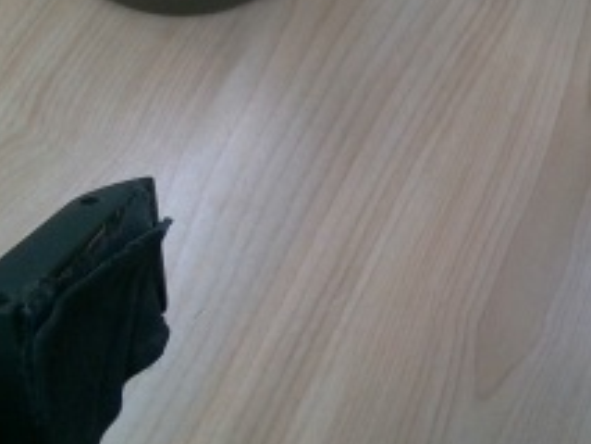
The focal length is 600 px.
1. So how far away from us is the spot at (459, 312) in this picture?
The camera is 0.205 meters from the spot at (459, 312).
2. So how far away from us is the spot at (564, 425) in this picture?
The camera is 0.197 meters from the spot at (564, 425).
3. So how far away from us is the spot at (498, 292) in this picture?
The camera is 0.208 meters from the spot at (498, 292).
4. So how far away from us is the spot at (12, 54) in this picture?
The camera is 0.219 meters from the spot at (12, 54).
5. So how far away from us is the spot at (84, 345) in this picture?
The camera is 0.075 meters from the spot at (84, 345).
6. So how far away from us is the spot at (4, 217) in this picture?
The camera is 0.202 meters from the spot at (4, 217).
